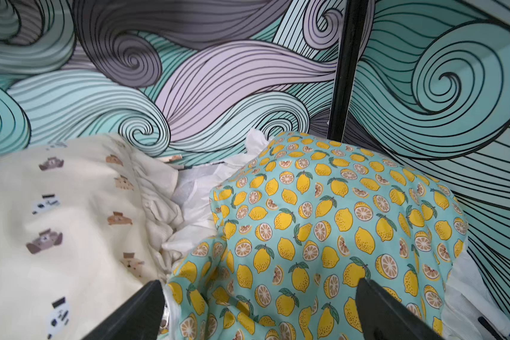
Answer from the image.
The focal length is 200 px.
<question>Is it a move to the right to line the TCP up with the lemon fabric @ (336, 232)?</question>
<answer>yes</answer>
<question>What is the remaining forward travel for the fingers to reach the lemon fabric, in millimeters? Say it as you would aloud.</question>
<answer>one hundred fourteen millimetres</answer>
